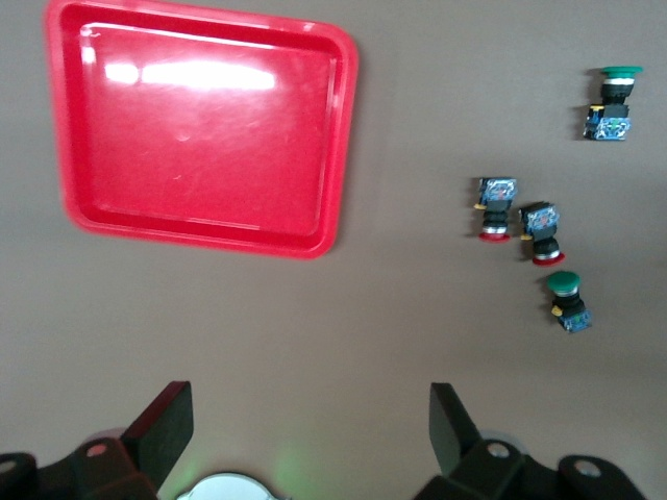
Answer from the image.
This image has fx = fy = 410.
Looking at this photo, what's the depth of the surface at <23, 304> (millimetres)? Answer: 565 millimetres
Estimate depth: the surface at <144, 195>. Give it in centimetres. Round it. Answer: 51 centimetres
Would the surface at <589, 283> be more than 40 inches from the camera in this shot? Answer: No
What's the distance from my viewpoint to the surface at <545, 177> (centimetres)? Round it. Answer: 50 centimetres
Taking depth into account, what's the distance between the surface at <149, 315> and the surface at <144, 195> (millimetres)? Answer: 173 millimetres
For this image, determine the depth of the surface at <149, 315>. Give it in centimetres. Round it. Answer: 57 centimetres
